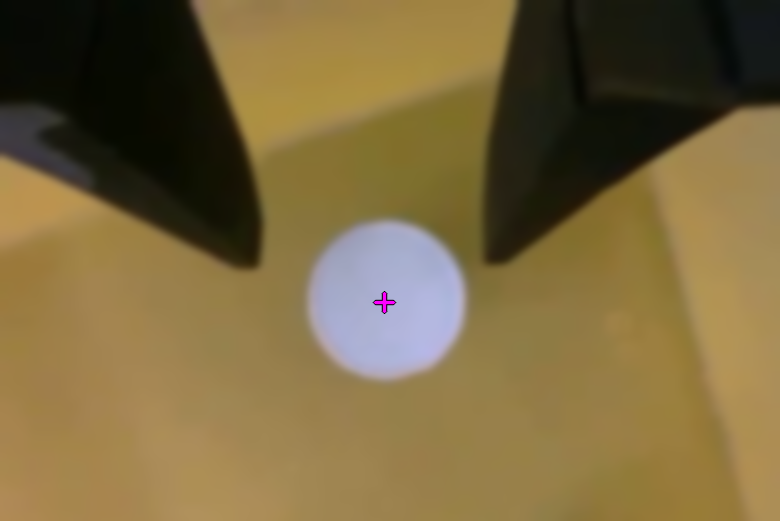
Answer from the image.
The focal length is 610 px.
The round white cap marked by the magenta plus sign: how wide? approximately 2.5 centimeters
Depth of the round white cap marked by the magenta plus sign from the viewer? approximately 9.6 centimeters
